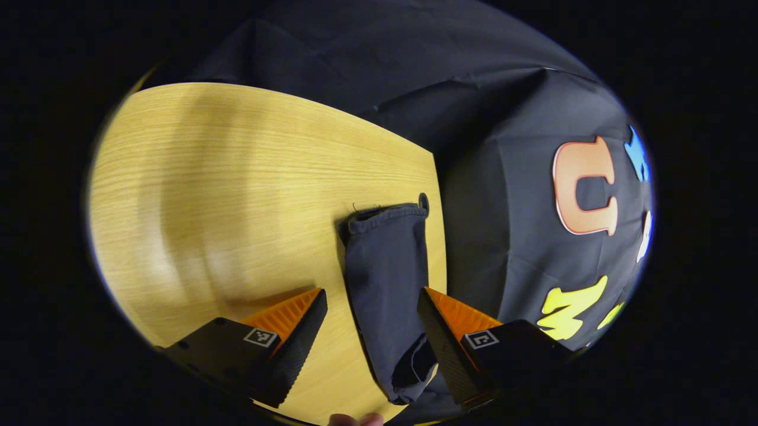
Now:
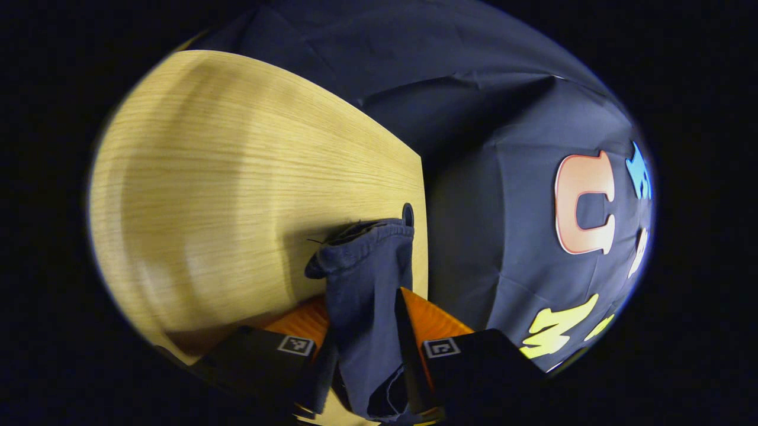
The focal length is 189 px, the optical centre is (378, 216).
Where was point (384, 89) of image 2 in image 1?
[394, 96]
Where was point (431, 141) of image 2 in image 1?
[439, 139]
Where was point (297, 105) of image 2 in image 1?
[340, 133]
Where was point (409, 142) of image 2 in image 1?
[419, 142]
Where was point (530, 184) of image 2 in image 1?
[529, 172]
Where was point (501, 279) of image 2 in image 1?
[510, 257]
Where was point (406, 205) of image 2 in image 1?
[421, 194]
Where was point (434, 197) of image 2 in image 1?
[446, 189]
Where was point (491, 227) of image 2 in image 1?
[497, 211]
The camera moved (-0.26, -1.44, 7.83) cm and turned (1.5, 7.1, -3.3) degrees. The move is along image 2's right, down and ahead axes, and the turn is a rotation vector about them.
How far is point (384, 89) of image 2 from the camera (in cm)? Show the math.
Match in image 1: (394, 96)
Lens distortion: too large to triangulate
Estimated depth ≈ 39.5 cm
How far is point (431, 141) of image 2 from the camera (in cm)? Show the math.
Match in image 1: (439, 139)
Lens distortion: too large to triangulate
Estimated depth ≈ 42.3 cm
